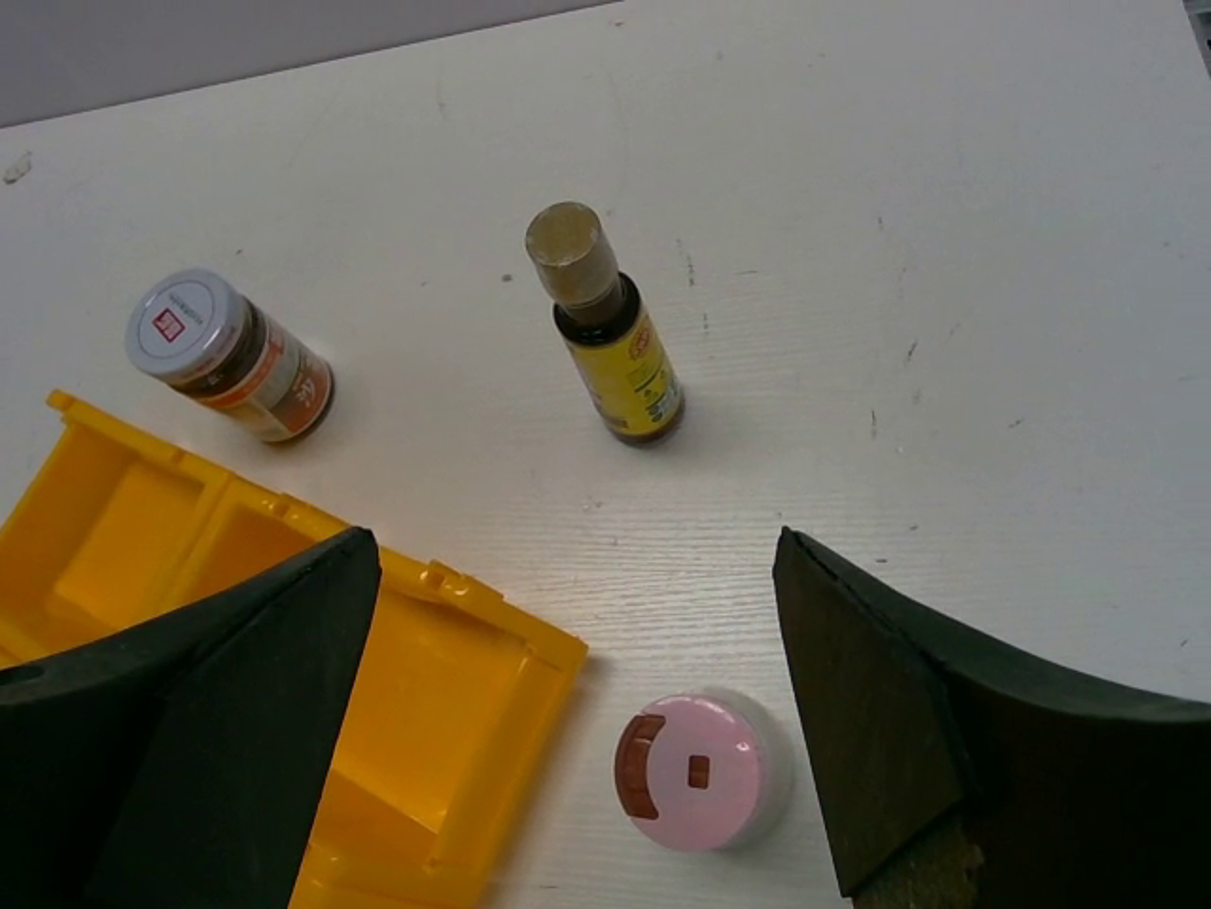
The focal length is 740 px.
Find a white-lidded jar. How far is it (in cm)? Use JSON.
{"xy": [199, 339], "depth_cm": 36.3}
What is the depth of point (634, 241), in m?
0.437
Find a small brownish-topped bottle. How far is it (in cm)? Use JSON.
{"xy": [602, 320], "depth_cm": 29.0}
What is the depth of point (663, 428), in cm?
38.0
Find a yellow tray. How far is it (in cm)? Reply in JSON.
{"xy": [127, 529], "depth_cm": 45.0}
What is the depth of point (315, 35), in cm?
54.5
